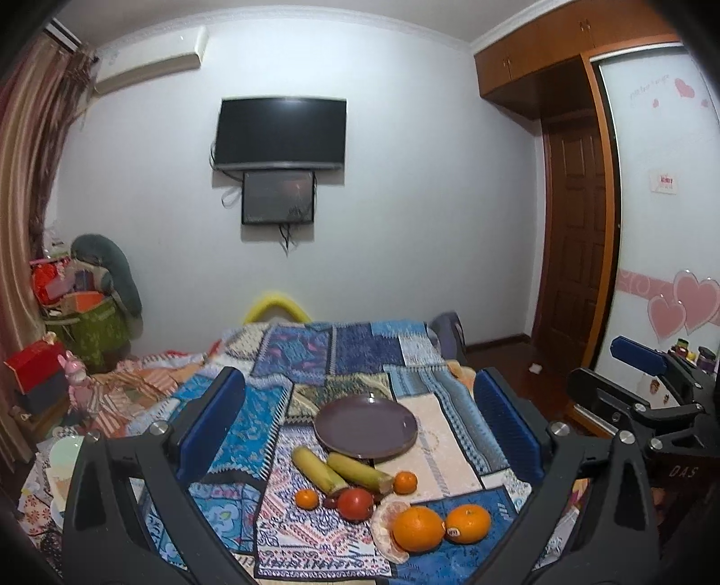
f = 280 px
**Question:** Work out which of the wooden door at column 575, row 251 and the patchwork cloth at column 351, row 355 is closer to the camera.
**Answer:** the patchwork cloth

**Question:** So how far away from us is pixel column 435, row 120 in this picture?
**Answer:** 5.2 feet

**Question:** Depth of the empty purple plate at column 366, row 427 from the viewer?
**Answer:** 1.6 feet

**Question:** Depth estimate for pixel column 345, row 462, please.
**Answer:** 1.2 feet

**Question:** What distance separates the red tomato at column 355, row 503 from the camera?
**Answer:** 0.9 feet

